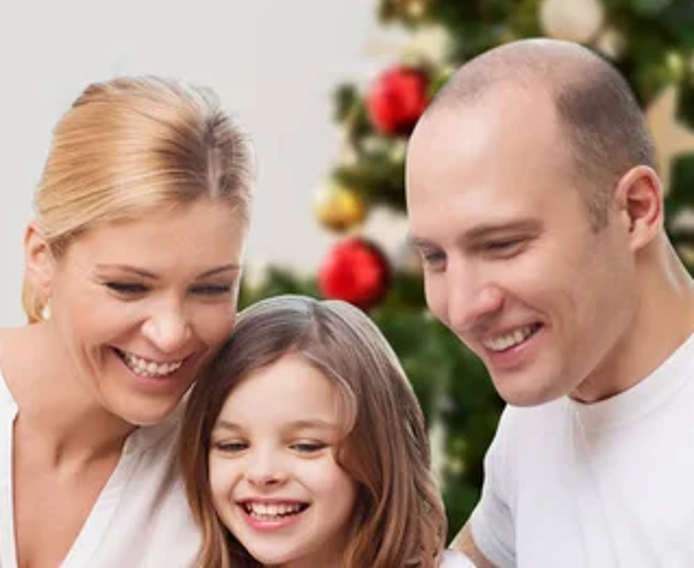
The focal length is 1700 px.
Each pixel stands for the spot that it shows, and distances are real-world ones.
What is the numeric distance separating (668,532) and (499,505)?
1.30 feet

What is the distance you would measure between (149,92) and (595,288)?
0.54 metres

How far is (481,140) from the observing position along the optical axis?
1.66 metres

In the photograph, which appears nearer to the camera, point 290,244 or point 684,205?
point 684,205

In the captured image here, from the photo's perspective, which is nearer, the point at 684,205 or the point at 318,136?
the point at 684,205

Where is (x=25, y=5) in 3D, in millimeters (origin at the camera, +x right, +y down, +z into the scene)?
(-804, -696, 4252)

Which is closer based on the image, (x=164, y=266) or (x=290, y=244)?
(x=164, y=266)

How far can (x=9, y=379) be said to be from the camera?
1.96 metres

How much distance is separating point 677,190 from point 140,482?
62.9 inches

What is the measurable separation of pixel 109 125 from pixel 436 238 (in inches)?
15.1

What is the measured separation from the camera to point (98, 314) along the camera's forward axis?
178 cm

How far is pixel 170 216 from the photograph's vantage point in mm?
1762

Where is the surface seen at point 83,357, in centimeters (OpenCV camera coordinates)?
(-29, 8, 184)

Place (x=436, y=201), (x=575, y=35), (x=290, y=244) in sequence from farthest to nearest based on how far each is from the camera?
(x=290, y=244)
(x=575, y=35)
(x=436, y=201)

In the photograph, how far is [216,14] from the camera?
14.1 feet

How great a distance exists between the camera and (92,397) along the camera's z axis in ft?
6.31

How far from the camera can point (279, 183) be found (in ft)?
14.2

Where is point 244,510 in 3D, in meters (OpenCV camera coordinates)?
(-0.11, 0.25, 1.87)

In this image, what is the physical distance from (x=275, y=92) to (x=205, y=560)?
2548 mm

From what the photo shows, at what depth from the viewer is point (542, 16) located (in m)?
3.16

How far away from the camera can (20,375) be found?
1.96m

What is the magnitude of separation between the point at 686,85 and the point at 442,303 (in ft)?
5.52

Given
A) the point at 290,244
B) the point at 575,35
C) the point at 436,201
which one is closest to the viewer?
the point at 436,201
